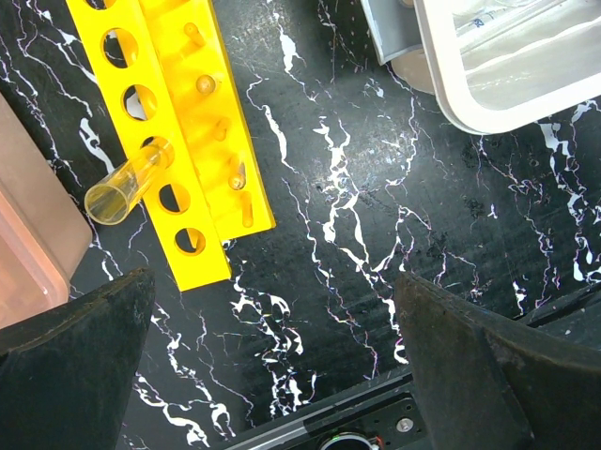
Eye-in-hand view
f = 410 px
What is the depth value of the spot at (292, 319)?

41.5 cm

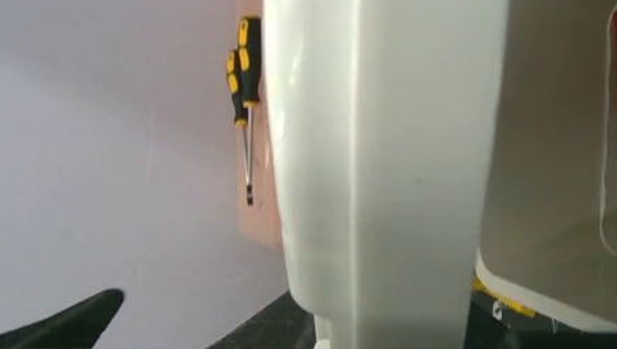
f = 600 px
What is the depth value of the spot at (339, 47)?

5.7 cm

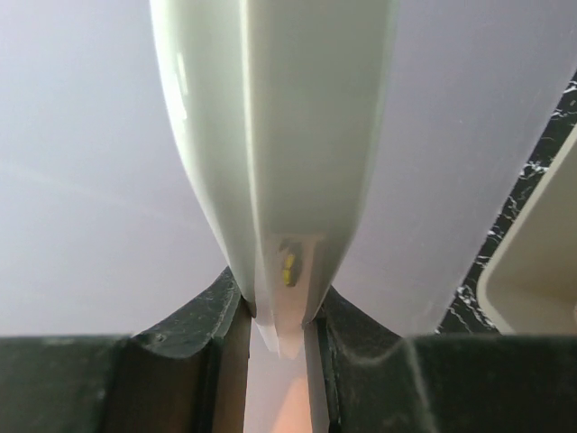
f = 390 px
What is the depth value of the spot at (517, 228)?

36.6 cm

